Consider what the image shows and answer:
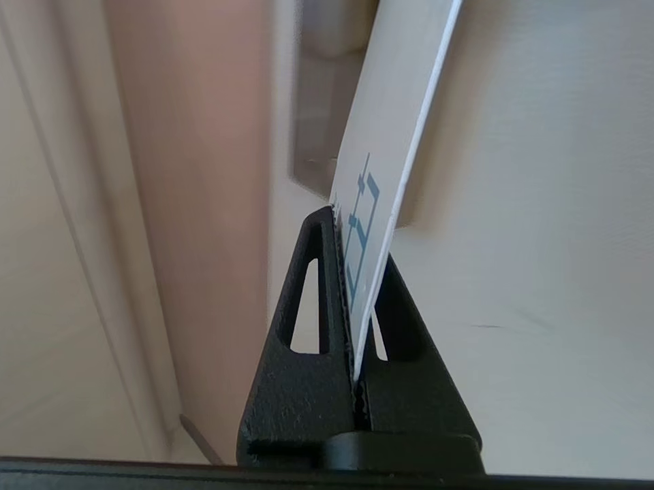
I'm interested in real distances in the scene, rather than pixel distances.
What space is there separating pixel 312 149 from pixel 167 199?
0.376 m

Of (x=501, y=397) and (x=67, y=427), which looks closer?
(x=501, y=397)

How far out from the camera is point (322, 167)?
24.0 cm

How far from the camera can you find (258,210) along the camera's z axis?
0.411m

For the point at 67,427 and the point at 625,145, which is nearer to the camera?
the point at 625,145

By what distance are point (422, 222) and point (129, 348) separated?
0.617 metres

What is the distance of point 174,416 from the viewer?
92.5 centimetres

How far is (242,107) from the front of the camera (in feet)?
1.201

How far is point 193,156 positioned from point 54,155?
164mm

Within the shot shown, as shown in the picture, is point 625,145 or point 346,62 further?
point 346,62

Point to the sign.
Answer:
(394, 122)

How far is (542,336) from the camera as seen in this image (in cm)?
21.2

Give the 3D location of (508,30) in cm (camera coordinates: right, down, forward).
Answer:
(6.8, -8.1, 16.9)

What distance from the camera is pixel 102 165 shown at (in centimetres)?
54.0

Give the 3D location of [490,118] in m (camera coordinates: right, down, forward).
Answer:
(0.068, -0.053, 0.189)

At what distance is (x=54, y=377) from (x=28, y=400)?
0.043 meters

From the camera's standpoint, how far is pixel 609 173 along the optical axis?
0.548 feet

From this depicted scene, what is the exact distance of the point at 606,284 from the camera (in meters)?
0.183
